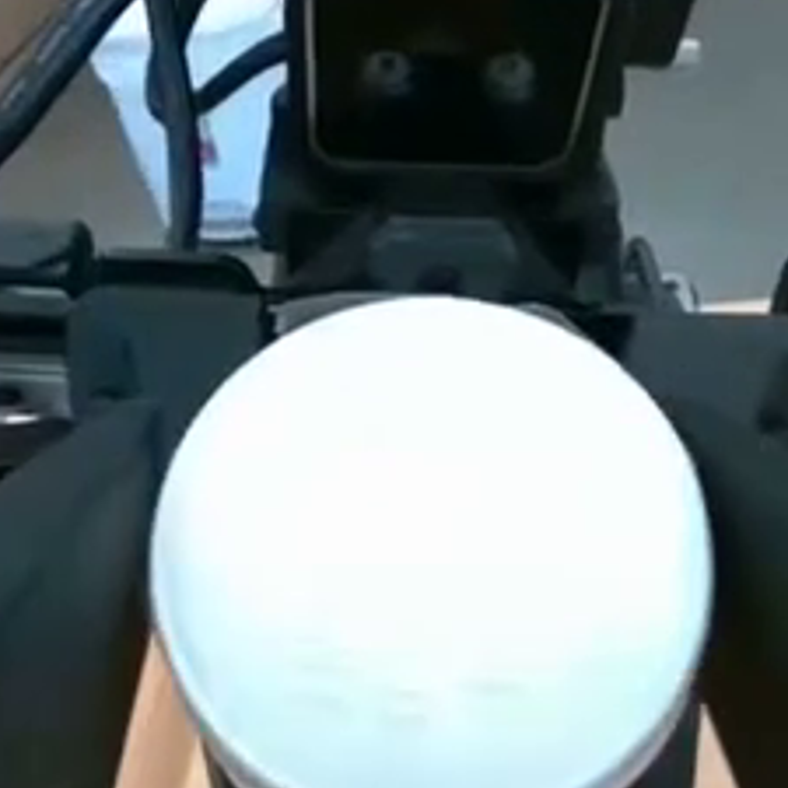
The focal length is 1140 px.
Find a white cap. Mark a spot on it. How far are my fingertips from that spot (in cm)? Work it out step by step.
Where the fingertips would meet: pixel (400, 440), depth: about 10.9 cm
White cap: pixel (432, 565), depth: about 8.6 cm
Forward = object depth - fingertip depth = 8.6 - 10.9 = -2.3 cm
Right of the fingertips: about 0.0 cm
Down from the fingertips: about 0.6 cm
Distance = sqrt(forward^2 + right^2 + down^2) = sqrt((-2.3)^2 + 0.0^2 + 0.6^2) = 2.4 cm
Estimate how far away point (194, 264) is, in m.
0.184
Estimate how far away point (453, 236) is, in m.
0.185
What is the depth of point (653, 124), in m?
2.682
